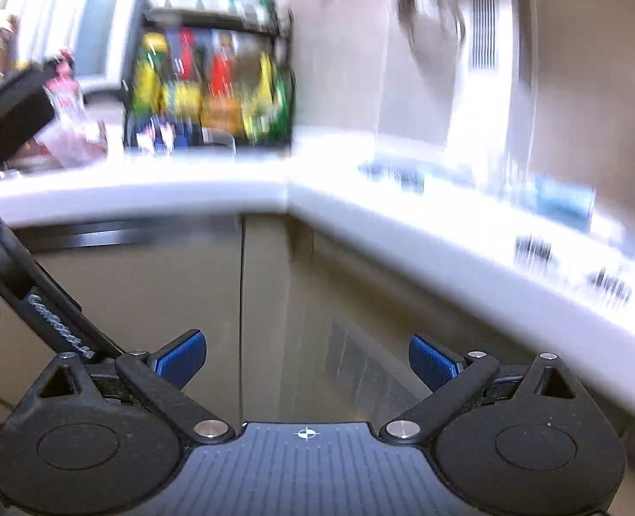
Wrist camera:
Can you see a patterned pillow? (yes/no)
No
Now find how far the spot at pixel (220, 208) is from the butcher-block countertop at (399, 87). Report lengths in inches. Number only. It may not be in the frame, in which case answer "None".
None
